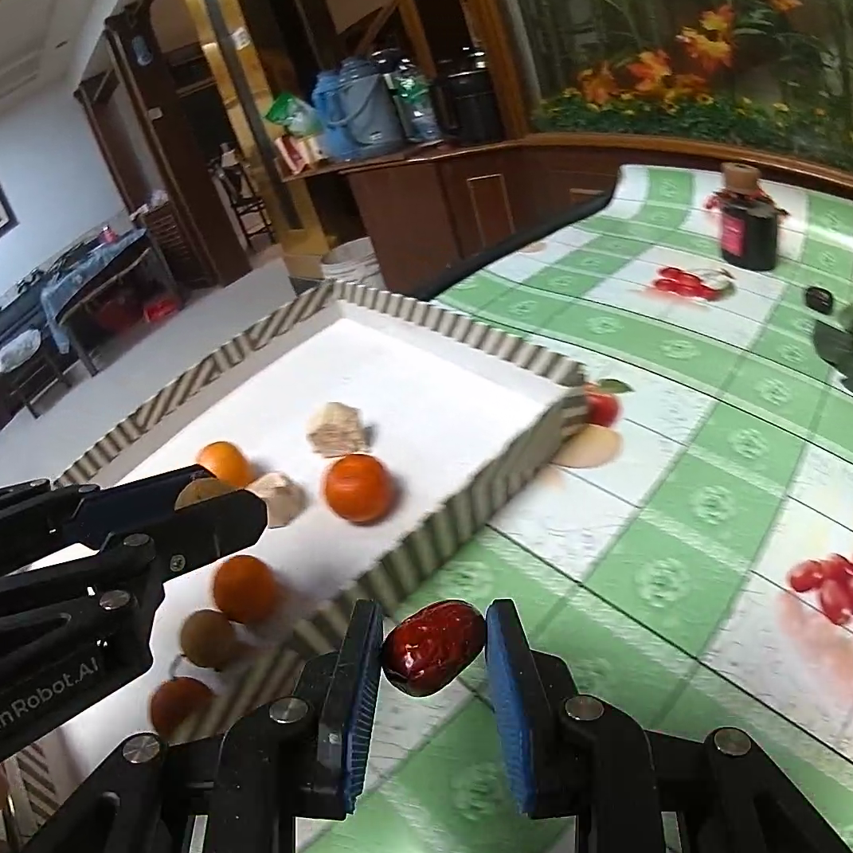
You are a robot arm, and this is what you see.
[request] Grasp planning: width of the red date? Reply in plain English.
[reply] About 1.9 cm across.
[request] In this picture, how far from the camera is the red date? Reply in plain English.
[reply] Approximately 11.1 cm.
